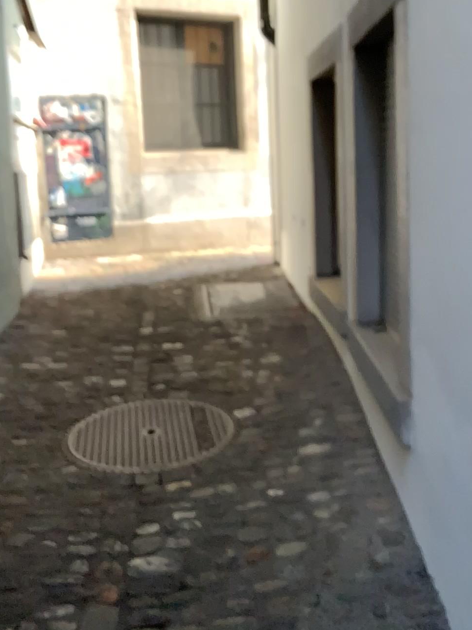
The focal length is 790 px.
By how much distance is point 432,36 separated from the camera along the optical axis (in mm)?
1825

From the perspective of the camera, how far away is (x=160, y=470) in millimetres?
2956

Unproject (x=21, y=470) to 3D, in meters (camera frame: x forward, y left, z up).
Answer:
(2.99, 0.80, -0.57)

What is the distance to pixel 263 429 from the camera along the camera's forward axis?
323 cm

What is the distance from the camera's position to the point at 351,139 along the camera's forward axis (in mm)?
3369

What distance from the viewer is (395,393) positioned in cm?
246

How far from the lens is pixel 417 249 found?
82.7 inches

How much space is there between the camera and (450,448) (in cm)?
187

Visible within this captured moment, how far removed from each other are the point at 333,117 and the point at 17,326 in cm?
225

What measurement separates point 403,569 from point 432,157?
1123mm

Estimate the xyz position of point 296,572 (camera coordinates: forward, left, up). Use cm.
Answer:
(225, -17, -72)

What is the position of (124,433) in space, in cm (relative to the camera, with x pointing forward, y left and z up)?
(329, 46, -49)

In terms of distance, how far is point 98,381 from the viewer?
3.89m

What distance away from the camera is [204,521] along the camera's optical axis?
257 centimetres

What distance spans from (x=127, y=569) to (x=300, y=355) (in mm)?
1963
